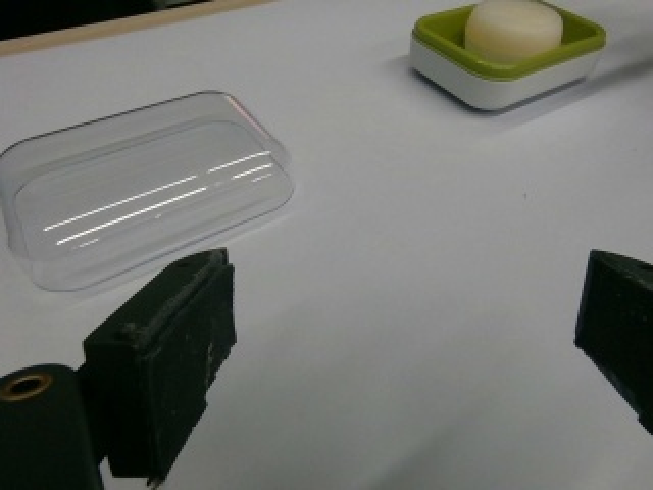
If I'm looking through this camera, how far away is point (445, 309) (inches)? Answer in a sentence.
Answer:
The camera is 7.8in from point (445, 309).
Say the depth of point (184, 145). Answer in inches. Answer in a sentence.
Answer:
It's about 10.1in away.
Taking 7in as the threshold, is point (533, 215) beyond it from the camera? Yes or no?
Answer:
yes
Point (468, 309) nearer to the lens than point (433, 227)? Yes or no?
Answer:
yes
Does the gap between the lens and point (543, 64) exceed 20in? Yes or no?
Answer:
no
